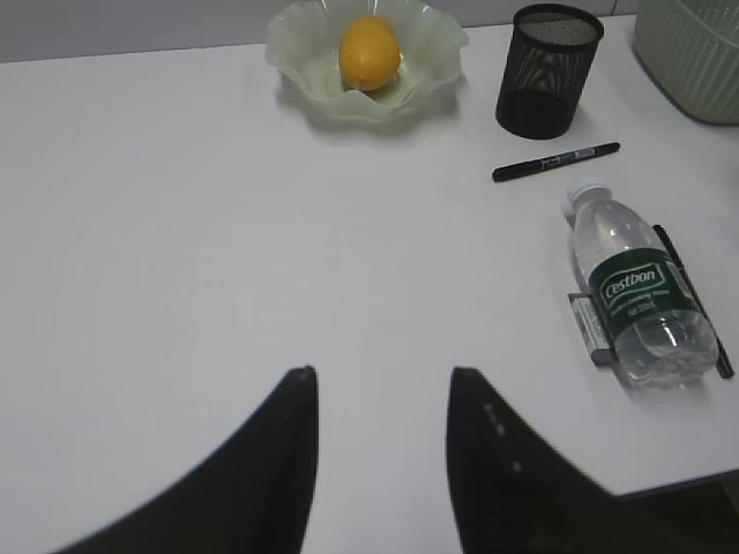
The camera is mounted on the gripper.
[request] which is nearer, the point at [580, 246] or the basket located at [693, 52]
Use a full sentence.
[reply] Measured from the camera, the closer of the point at [580, 246] and the basket located at [693, 52] is the point at [580, 246].
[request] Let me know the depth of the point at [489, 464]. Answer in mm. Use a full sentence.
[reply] Judging by eye, the point at [489, 464] is 85 millimeters from the camera.
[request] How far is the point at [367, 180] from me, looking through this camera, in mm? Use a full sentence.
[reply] The z-distance from the camera to the point at [367, 180] is 520 millimeters.
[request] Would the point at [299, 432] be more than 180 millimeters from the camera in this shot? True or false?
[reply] false
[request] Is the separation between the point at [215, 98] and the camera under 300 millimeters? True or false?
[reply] false
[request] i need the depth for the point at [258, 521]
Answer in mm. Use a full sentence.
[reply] The picture puts the point at [258, 521] at a depth of 68 millimeters.
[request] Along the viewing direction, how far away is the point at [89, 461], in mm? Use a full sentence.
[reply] The depth of the point at [89, 461] is 343 millimeters.
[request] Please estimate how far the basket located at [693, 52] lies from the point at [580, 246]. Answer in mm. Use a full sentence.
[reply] From the basket located at [693, 52] to the point at [580, 246] it is 285 millimeters.
